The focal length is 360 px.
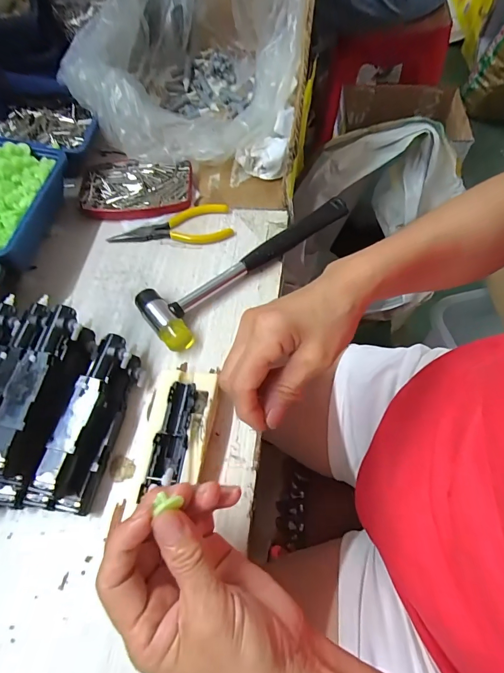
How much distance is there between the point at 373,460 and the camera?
1.173 ft

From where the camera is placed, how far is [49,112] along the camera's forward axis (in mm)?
433

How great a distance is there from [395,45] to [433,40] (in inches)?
5.48

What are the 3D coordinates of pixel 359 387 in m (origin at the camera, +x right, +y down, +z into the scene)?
(0.119, 0.056, 0.402)

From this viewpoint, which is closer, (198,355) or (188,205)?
(198,355)

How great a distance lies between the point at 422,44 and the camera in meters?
1.079

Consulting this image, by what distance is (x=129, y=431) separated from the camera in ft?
0.944

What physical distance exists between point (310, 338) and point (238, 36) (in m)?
0.506

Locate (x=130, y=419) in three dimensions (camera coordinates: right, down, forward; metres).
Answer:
(-0.097, 0.066, 0.291)

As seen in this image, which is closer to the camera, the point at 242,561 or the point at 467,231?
the point at 242,561

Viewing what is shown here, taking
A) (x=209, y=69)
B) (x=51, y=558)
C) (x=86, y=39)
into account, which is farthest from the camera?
(x=209, y=69)

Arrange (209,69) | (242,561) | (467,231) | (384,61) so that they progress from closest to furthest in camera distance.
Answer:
(242,561), (467,231), (209,69), (384,61)

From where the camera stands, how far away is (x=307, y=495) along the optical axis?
0.451 meters

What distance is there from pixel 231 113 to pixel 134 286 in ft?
0.885

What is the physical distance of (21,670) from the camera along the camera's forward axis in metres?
0.221

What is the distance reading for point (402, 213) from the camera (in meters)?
0.625

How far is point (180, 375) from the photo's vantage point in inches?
11.32

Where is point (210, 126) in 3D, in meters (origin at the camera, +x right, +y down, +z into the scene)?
(-0.046, -0.233, 0.406)

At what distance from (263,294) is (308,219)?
0.317 feet

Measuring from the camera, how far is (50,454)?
0.244m

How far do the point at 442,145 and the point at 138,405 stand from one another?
1.946 ft

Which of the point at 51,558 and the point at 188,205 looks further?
the point at 188,205

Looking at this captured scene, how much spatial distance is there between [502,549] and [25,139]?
559 millimetres
